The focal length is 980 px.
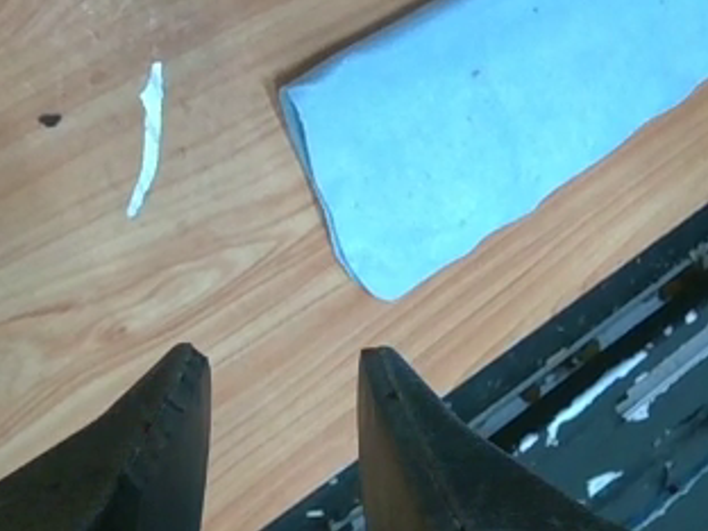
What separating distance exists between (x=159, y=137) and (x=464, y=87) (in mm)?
80

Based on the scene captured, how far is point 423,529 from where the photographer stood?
81 millimetres

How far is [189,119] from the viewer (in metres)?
0.21

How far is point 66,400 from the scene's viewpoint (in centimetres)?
21.9

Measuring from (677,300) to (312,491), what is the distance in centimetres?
14.5

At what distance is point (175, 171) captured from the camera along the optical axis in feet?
0.70

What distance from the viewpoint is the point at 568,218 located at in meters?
0.28

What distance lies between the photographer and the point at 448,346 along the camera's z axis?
0.904ft

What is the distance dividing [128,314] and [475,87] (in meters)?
0.10

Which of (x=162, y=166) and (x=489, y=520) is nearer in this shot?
(x=489, y=520)

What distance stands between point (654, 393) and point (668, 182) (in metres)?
0.07

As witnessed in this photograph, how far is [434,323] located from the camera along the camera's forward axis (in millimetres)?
270

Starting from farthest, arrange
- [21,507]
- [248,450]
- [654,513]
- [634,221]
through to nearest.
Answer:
[654,513] → [634,221] → [248,450] → [21,507]

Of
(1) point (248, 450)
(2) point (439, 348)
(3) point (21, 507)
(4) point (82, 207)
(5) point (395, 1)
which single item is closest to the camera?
(3) point (21, 507)

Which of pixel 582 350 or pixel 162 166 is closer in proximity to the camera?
pixel 162 166

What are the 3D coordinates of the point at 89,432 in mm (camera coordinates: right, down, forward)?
(-28, 18, 103)

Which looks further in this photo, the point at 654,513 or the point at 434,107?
the point at 654,513

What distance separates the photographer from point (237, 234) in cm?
22.8

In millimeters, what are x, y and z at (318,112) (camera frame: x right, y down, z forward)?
(-8, -35, 222)

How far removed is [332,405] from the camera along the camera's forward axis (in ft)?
0.85

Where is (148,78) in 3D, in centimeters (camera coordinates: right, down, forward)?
(-4.4, -4.0, 20.5)

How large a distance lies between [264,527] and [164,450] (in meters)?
0.18

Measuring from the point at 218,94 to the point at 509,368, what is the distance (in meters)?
0.13
